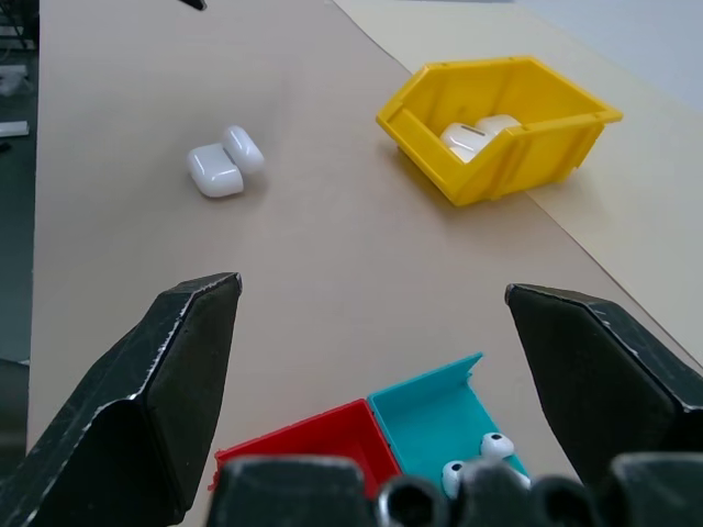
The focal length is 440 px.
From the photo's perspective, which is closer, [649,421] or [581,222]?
[649,421]

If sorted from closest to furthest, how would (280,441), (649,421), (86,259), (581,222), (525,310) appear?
(649,421) → (525,310) → (280,441) → (86,259) → (581,222)

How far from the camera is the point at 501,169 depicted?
12.85 inches

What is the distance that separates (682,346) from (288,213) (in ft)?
0.942

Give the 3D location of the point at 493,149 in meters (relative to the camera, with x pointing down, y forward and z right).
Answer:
(-0.080, 0.308, 0.107)

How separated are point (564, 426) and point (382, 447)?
0.111 m

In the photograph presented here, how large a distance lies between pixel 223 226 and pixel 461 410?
0.192 m

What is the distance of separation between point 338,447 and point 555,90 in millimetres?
375

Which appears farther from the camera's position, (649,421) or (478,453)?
(478,453)

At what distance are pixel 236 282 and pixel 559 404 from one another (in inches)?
2.80

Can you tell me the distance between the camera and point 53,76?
0.398 m

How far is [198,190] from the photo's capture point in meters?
0.320

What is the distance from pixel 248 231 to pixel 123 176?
108 millimetres

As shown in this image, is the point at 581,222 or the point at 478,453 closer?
the point at 478,453

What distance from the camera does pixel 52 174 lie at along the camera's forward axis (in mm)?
310

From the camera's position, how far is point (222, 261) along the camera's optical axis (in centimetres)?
27.8

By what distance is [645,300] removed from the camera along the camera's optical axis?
0.313m

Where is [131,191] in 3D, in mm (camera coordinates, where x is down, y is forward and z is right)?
(-51, 309, -152)

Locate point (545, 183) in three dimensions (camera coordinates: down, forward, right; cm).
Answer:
(-7.0, 38.8, 18.1)

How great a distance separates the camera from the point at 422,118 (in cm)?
39.2

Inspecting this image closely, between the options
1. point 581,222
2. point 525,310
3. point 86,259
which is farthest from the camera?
point 581,222

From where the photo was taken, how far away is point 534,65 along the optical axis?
412 millimetres

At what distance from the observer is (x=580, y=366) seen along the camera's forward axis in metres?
0.073
